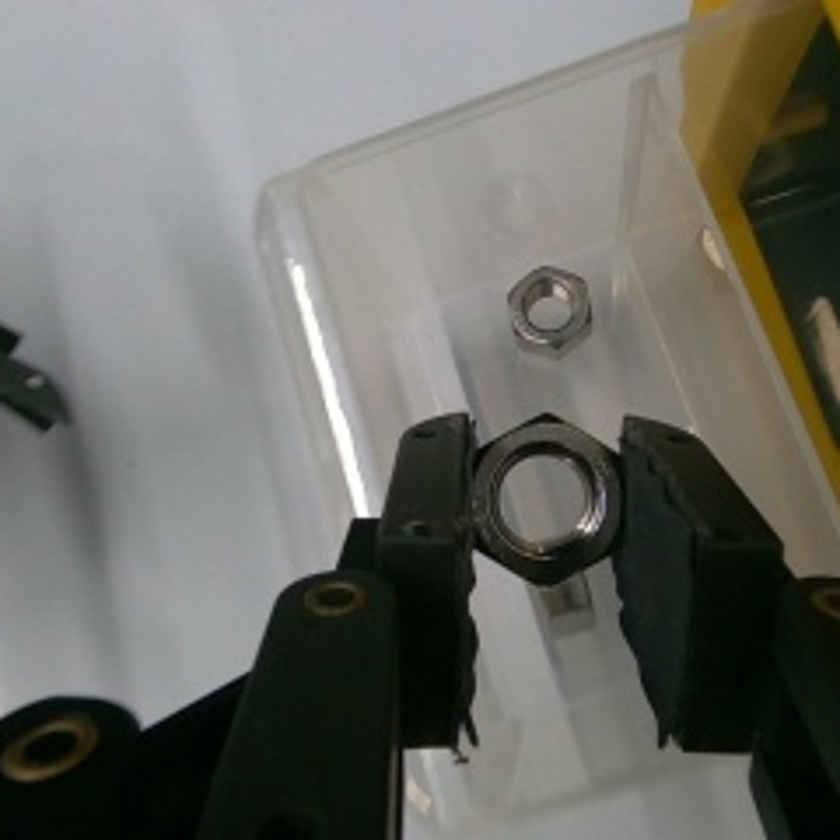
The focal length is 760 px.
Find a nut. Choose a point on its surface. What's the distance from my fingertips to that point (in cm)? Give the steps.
Where the fingertips would meet: at (528, 464), depth: about 11.2 cm
Nut: at (547, 281), depth: about 20.0 cm
Ahead = object depth - fingertip depth = 20.0 - 11.2 = 8.8 cm
Right of the fingertips: about 1.2 cm
Down from the fingertips: about -4.3 cm
Straight-line distance = sqrt(ahead^2 + right^2 + down^2) = sqrt(8.8^2 + 1.2^2 + (-4.3)^2) = 9.9 cm
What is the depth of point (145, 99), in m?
0.272
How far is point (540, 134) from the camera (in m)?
0.154
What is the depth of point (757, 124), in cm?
18.0
